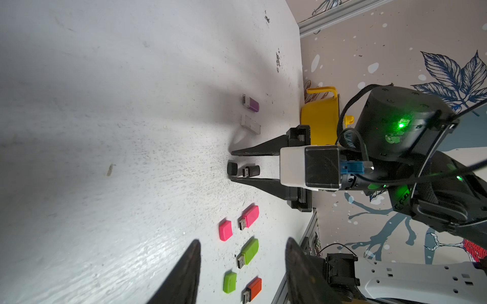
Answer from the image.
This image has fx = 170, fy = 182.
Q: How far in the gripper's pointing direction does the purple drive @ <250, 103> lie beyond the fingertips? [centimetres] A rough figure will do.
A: 24 cm
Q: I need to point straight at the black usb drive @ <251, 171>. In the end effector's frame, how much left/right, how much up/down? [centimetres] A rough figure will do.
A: Right 1 cm and down 7 cm
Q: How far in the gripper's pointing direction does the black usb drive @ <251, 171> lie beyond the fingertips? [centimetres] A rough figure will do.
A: 17 cm
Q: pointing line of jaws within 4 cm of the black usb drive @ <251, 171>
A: No
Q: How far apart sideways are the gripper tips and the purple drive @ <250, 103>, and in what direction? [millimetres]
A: Right 15 mm
